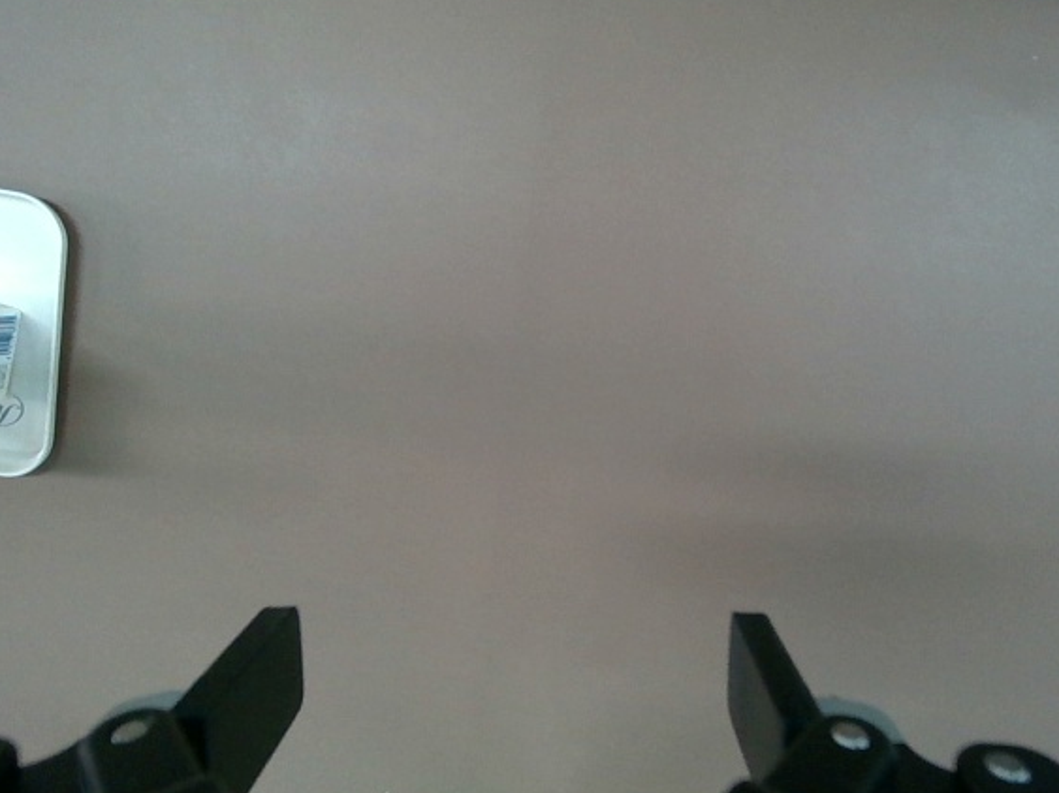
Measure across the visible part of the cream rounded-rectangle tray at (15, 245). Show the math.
Actual size ≈ 21.8 cm
Edges: (15, 192), (15, 474)
Size in pixels = 474 - 192 = 282 px
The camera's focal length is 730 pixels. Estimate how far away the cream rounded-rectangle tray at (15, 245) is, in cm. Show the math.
Depth = focal length · actual size / size in pixels = 730 · 21.8 / 282 = 56.4 cm
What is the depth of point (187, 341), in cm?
56.1
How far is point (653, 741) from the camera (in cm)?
61.0
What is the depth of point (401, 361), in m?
0.563
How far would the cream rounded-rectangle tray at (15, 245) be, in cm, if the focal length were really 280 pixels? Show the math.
Depth = focal length · actual size / size in pixels = 280 · 21.8 / 282 = 21.6 cm
